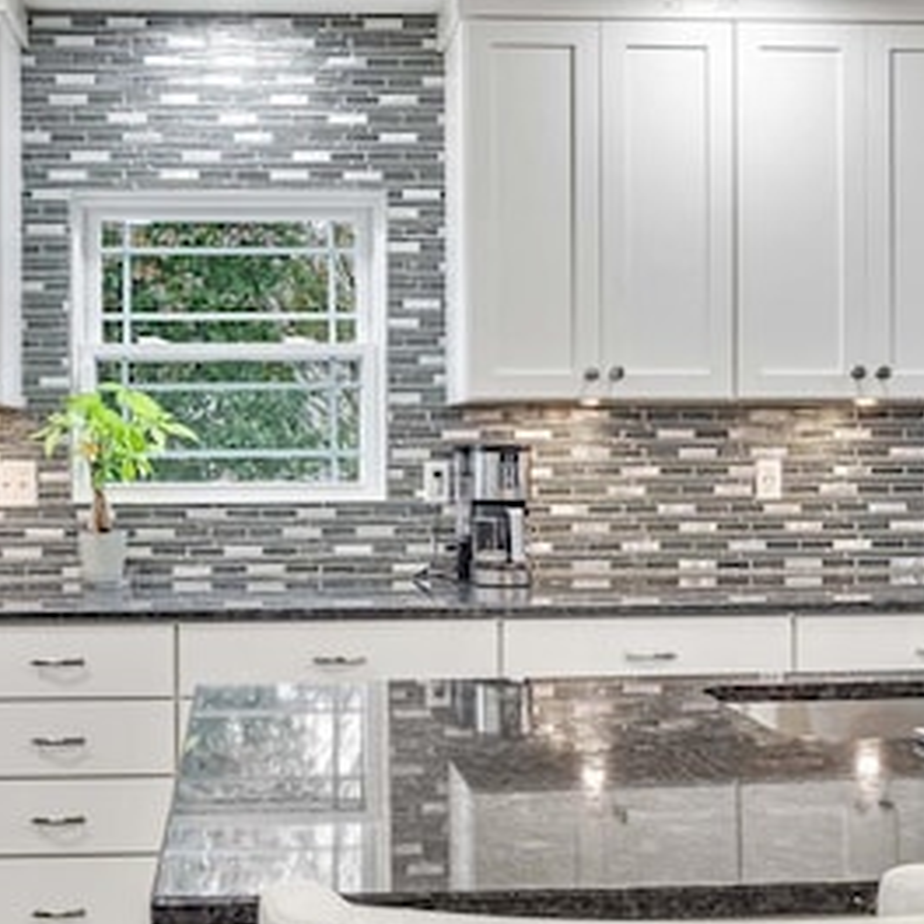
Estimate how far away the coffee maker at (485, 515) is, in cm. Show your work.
Edge pixels: (489, 445), (489, 587)
Real size ≈ 37.8 cm
Apparent size = 587 - 445 = 142 px
Focal length ≈ 1430 px
Depth = focal length · real size / apparent size = 1430 · 37.8 / 142 = 380.7 cm
